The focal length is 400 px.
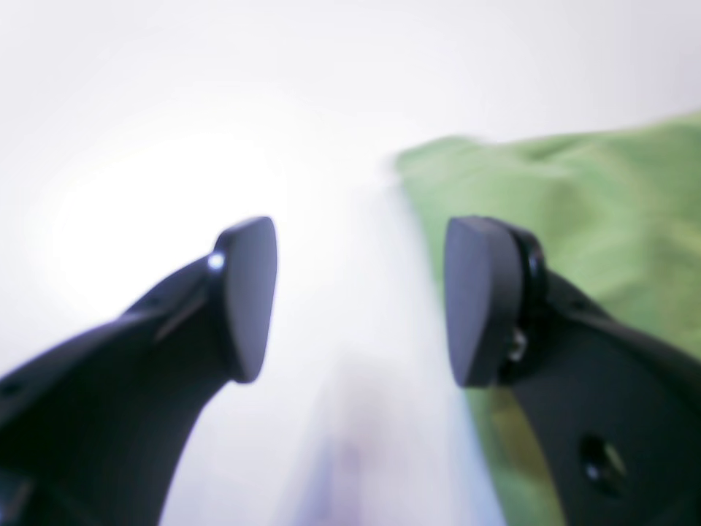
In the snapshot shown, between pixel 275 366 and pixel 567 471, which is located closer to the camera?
pixel 567 471

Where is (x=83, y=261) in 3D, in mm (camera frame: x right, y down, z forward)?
(-113, 0, 172)

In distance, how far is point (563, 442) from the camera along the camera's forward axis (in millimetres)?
74

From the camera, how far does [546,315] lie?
0.07 meters

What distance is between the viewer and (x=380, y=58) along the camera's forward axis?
224mm

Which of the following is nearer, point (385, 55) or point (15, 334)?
point (15, 334)

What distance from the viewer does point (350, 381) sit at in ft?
0.54

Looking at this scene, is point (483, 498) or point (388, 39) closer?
point (483, 498)

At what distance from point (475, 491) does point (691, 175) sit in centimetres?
19.5

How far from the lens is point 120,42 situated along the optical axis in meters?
0.21

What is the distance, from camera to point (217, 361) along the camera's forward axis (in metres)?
0.09

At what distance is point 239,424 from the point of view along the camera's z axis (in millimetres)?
155

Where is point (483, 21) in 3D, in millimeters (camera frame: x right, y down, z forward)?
(82, -148, 241)

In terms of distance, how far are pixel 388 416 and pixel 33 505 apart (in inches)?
5.30

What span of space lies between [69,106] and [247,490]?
19.5 centimetres

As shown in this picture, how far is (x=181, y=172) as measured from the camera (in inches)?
7.47

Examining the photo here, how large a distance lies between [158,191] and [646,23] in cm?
32.0

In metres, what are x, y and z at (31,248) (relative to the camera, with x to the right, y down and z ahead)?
(-0.135, -0.006, 0.172)

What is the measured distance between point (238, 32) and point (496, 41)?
151 mm

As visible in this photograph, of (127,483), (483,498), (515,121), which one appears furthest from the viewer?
(515,121)

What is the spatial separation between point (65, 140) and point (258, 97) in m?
0.09

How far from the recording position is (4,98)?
195 millimetres

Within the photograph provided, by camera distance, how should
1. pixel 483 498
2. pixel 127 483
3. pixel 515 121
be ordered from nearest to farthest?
pixel 127 483, pixel 483 498, pixel 515 121
